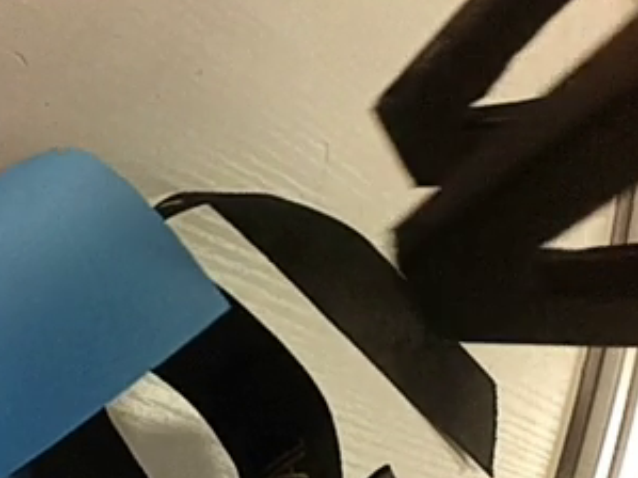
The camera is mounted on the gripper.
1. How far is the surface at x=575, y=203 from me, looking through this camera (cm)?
7.8 cm
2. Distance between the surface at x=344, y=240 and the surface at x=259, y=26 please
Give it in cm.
6.9 cm
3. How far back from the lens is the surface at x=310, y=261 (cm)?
21.0 cm
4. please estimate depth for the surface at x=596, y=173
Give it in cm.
7.4 cm
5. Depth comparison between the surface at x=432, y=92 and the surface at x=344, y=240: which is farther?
the surface at x=344, y=240
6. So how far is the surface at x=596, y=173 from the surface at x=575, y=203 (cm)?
0.5 cm
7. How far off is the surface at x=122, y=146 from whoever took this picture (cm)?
18.2 cm
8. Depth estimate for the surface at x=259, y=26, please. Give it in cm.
21.0 cm
